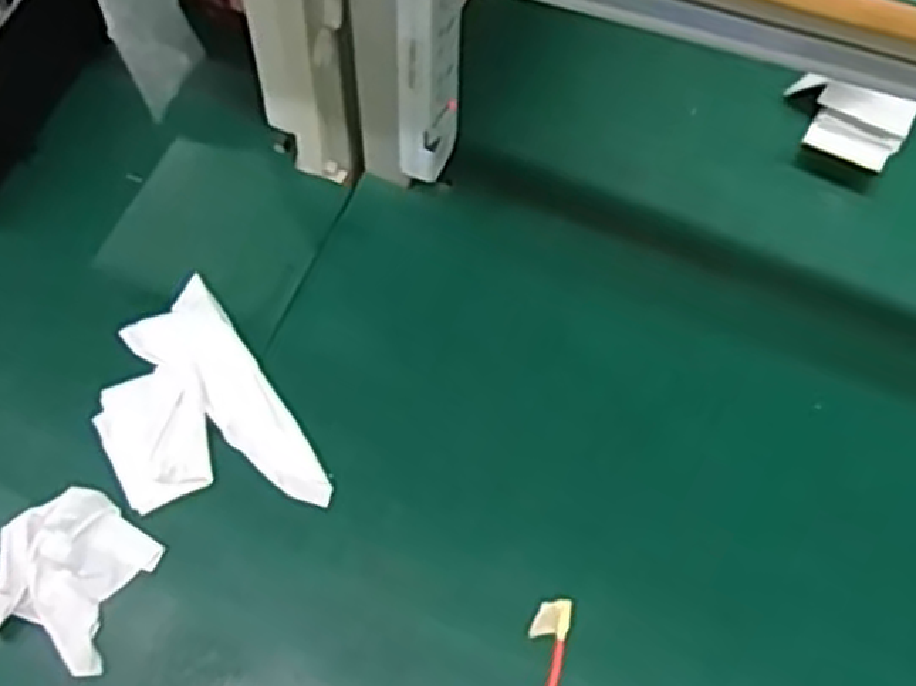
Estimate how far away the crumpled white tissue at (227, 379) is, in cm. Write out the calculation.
Edges: (185, 283), (329, 505)
Physical size ≈ 20.8 cm
Size in pixels = √((329 − 185)² + (505 − 283)²) = 265 px
Focal length ≈ 1060 px
Depth = focal length × physical size ÷ size in pixels = 1060 × 20.8 ÷ 265 = 83.2 cm
